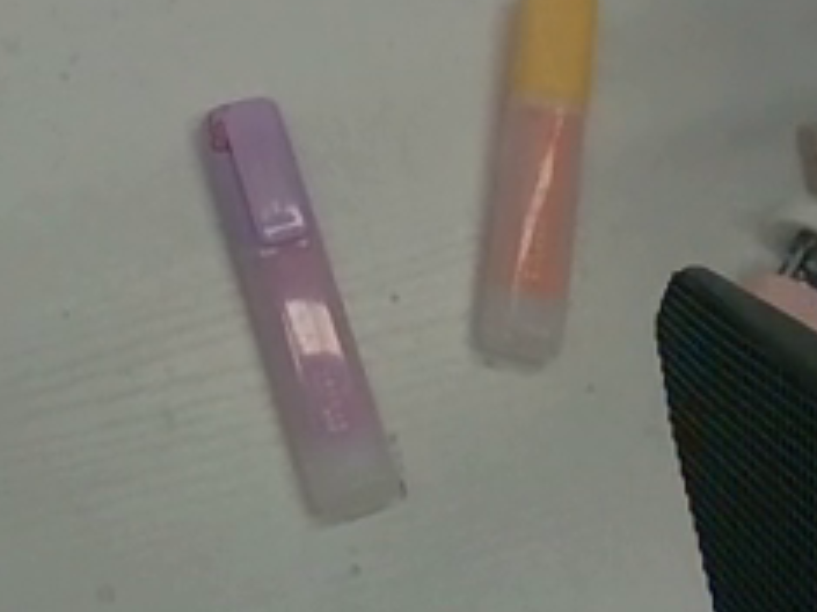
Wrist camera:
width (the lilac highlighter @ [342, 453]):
0.9 in
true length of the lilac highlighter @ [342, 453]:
4.6 in
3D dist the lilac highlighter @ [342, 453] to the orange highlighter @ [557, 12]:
5.8 in
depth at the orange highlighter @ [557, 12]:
16.1 in
